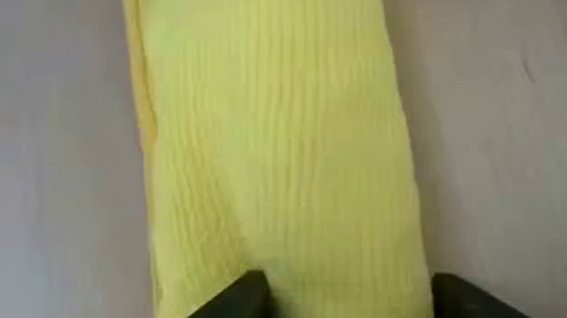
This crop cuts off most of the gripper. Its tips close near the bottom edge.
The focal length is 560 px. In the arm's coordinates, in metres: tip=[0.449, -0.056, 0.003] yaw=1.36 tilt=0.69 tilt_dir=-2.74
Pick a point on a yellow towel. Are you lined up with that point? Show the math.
Yellow towel: at (282, 194)
Going straight down, the gripper lands at: (352, 303)
Gap right in the image ~ -0.008 m
Gap up in the image ~ 0.020 m
Image right, in the arm's axes = (cos(yaw), sin(yaw)) = (cos(1.36), sin(1.36)) = (0.209, 0.978)
Image up, in the arm's axes = (-sin(yaw), cos(yaw)) = (-0.978, 0.209)
Move = gap right * image right + gap up * image up = -0.008 * (0.209, 0.978) + 0.020 * (-0.978, 0.209) = (-0.021, -0.004) m
New position = tip + move = (0.449, -0.056) + (-0.021, -0.004) = (0.428, -0.060) m
Length of the move = sqrt((-0.021)**2 + (-0.004)**2) = 0.021 m
Lined up (within 0.02 m)? 0.021 >= 0.02, so no
